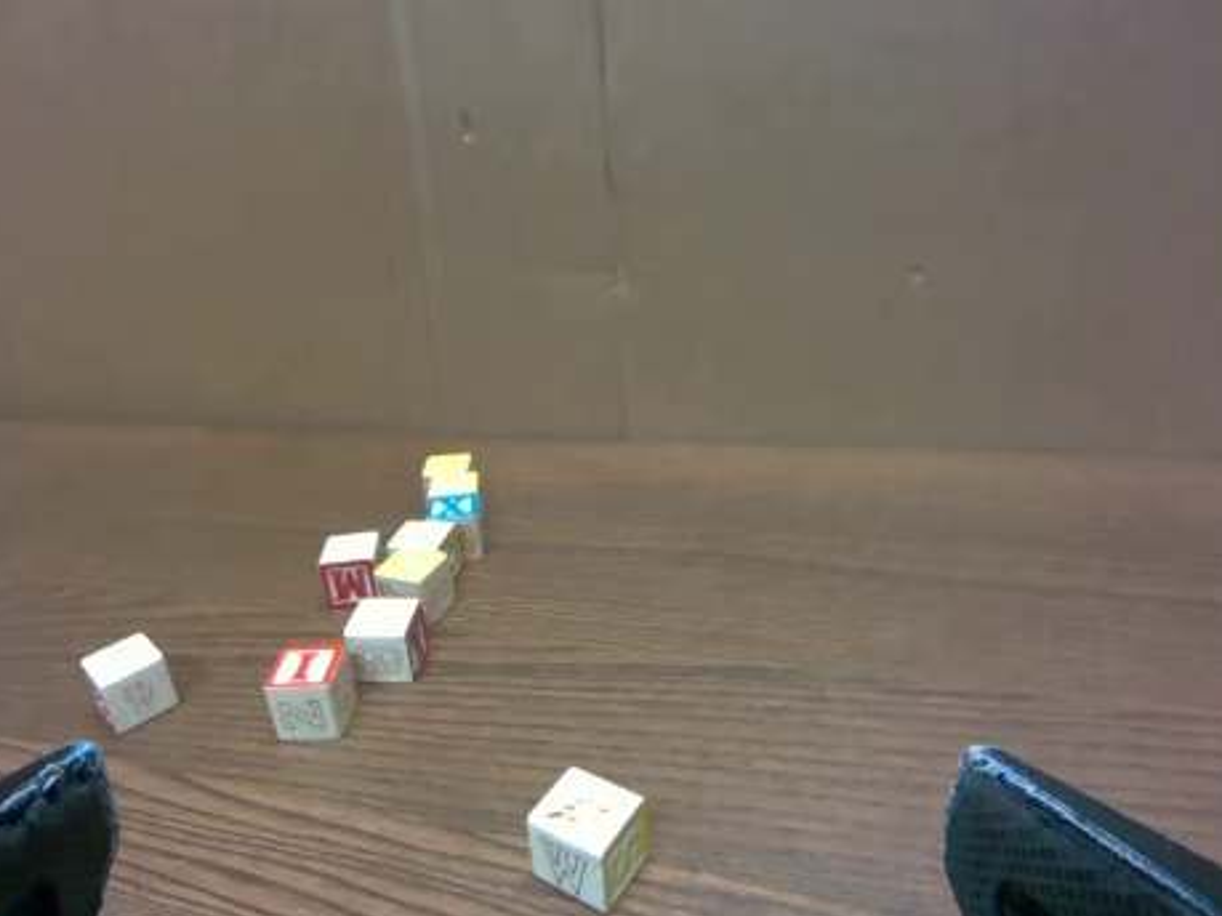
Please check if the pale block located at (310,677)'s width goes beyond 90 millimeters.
no

